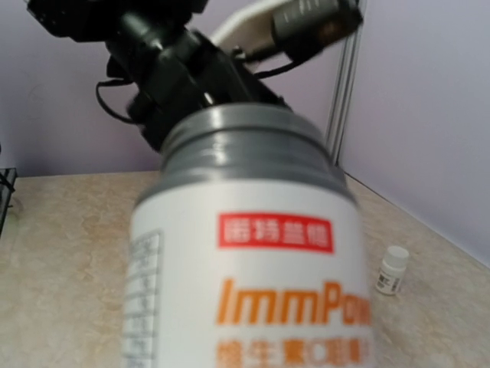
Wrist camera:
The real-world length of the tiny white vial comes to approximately 65 millimeters.
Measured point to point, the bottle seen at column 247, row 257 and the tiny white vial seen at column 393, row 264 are 462 millimeters apart.
